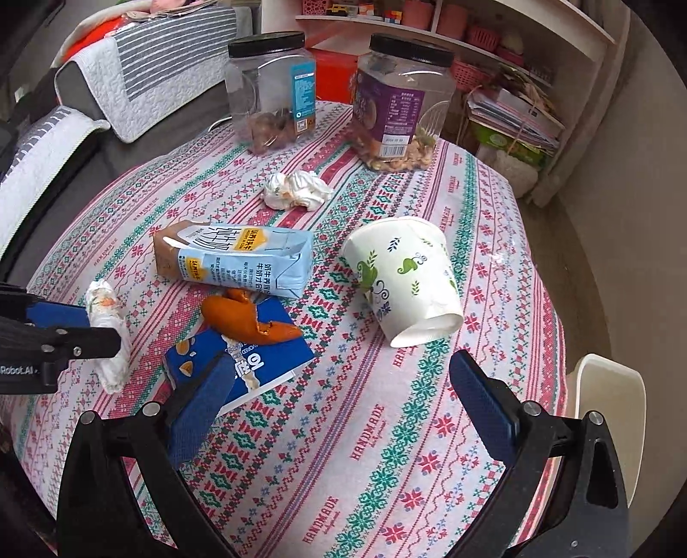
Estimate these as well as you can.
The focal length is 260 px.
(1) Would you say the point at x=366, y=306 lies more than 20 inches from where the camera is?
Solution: Nope.
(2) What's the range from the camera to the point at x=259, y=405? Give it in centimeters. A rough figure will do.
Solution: Close to 16 centimeters.
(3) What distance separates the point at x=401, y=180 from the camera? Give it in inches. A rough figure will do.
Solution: Somewhere near 12 inches.
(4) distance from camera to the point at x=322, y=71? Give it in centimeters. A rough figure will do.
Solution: Its depth is about 63 centimeters.
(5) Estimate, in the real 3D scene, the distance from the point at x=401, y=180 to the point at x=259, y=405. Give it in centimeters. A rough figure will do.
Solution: 28 centimeters or so.
